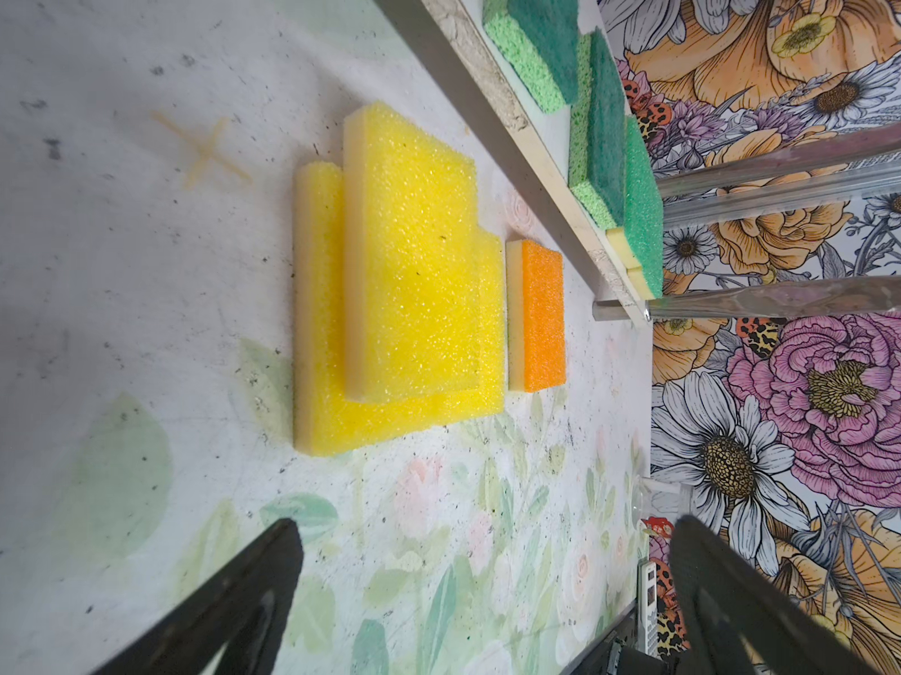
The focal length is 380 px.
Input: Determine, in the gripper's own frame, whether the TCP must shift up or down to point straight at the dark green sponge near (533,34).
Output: In gripper coordinates, the vertical direction toward the dark green sponge near (533,34) is up.
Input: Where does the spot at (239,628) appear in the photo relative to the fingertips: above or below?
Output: In the photo, the spot at (239,628) is below the fingertips.
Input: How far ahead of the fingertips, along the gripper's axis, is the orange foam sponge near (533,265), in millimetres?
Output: Counting only the direction the gripper points, the orange foam sponge near (533,265) is ahead of the jaw tips by 236 mm.
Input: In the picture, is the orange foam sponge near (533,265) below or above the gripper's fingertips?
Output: In the picture, the orange foam sponge near (533,265) is above the gripper's fingertips.
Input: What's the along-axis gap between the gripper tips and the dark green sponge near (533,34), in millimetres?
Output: The gripper's remaining advance to be level with the dark green sponge near (533,34) is 160 mm.
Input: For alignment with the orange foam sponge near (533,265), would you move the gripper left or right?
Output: Compared with the jaws, the orange foam sponge near (533,265) is off to the right.
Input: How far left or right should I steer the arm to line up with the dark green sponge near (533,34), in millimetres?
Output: The left/right gap between the gripper fingers and the dark green sponge near (533,34) measures 25 mm to the right.
